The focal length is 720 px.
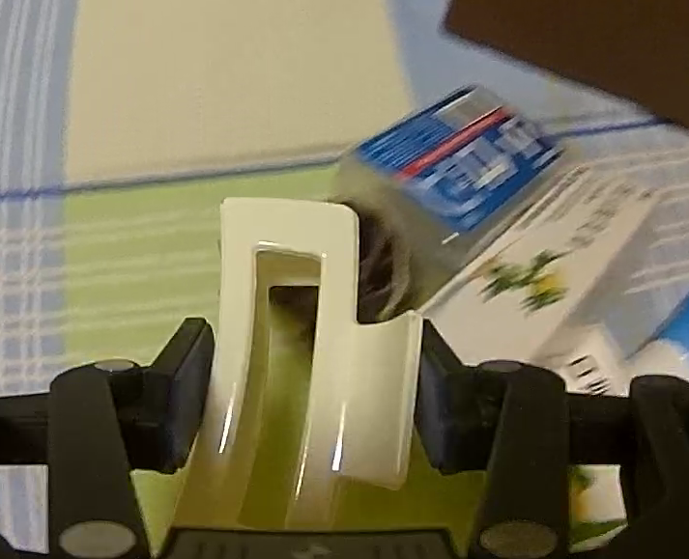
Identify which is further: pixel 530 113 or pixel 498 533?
pixel 530 113

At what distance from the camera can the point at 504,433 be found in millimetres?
88

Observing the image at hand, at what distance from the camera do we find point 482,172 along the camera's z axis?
242 mm

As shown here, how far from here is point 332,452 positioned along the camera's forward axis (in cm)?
14.4

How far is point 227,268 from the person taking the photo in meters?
0.15

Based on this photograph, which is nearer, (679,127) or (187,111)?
(187,111)

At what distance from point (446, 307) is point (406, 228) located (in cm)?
2.8

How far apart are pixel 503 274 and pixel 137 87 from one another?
17.2 cm

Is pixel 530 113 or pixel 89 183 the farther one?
pixel 530 113

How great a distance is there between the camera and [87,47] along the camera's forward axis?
0.961ft

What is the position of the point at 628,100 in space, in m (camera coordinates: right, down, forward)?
(0.133, -0.079, 0.310)

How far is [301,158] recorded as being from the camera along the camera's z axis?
0.29 meters

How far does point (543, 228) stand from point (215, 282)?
11.9 centimetres

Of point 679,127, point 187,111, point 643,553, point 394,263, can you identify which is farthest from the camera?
point 679,127

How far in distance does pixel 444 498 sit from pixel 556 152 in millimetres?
133

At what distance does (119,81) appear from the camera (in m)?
0.29

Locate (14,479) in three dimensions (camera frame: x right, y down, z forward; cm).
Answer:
(-11.3, 7.4, 22.8)

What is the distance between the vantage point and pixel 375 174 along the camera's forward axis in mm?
229

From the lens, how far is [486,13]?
292 mm

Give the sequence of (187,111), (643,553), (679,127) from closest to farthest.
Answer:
(643,553)
(187,111)
(679,127)

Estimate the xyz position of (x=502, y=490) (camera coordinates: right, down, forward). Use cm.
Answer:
(1.7, 2.3, 7.5)

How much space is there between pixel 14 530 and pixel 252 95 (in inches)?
7.75

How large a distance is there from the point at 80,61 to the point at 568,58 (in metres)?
0.22
